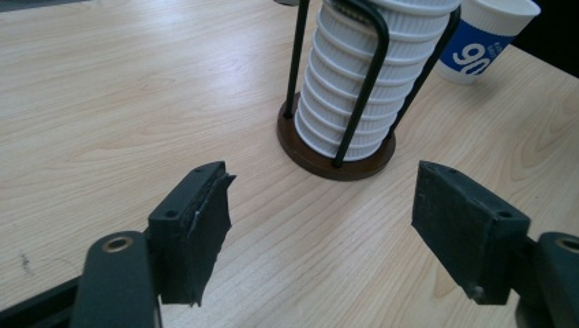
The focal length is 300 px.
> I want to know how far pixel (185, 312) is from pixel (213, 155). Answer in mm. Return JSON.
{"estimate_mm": 116}
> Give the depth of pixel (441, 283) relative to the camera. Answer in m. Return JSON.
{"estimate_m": 0.198}
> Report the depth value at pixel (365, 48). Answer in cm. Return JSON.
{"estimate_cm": 16.8}
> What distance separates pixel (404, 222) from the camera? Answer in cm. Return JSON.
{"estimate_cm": 22.5}
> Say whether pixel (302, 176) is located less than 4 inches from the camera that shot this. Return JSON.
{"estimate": false}
